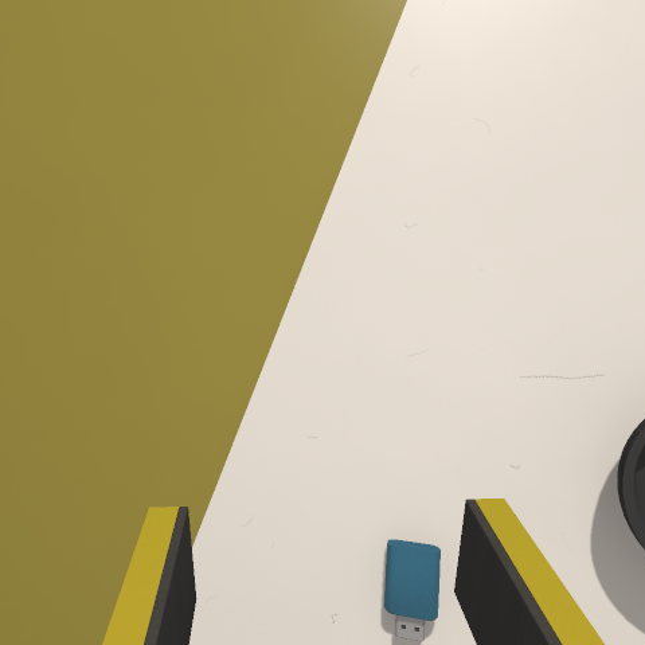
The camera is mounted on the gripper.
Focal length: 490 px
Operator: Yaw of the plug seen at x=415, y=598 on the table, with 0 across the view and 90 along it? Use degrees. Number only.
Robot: 87
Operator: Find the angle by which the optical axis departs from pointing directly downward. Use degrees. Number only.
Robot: 9
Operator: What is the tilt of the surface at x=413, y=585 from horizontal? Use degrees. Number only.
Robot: 0
